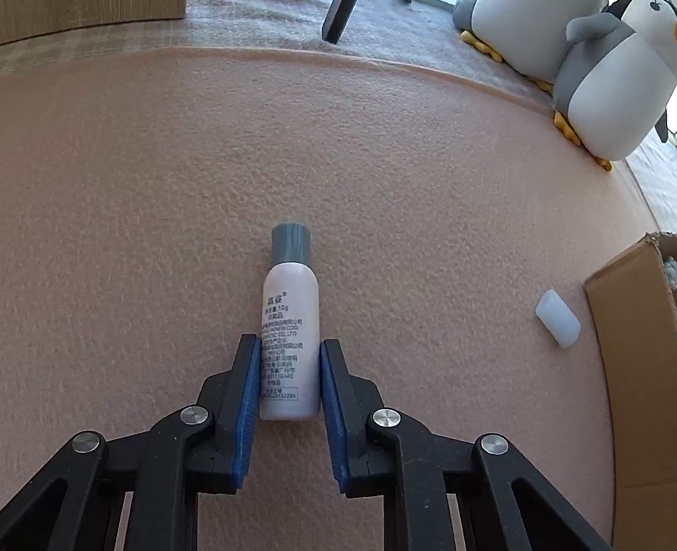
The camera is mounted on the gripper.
the pink felt mat at (55, 234) distance from viewpoint (meters): 0.115
distance from the small pale bottle at (289, 322) to the pink felt mat at (55, 234) (meters): 0.106
less depth (the small pale bottle at (289, 322) vs the spot at pixel (457, 287)): small pale bottle at (289, 322)
nearest pick (the spot at pixel (362, 224), the spot at pixel (155, 320)): spot at pixel (155, 320)
camera range to the spot at pixel (272, 23) (meters): 0.224
the spot at pixel (63, 392) / the spot at pixel (155, 320) distance (meters): 0.046
3D distance between the spot at pixel (110, 259) and the spot at pixel (457, 287) (meters): 0.156
